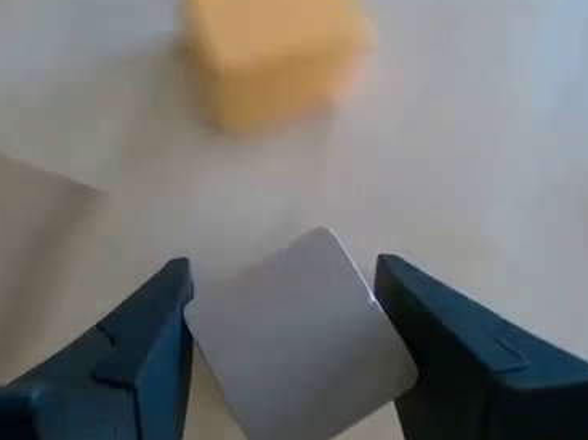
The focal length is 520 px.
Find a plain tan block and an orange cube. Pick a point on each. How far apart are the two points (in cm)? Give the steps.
Plain tan block: at (297, 343), depth ≈ 8.3 cm
Orange cube: at (269, 21), depth ≈ 10.0 cm
Gap across the image ≈ 5.7 cm
Depth gap = 10.0 - 8.3 = 1.7 cm
Total distance = √(gap across the image² + depth gap²) = √(5.7² + 1.7²) = 5.9 cm
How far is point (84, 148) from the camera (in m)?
0.121
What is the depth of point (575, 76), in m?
0.130
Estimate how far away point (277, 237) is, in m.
0.117
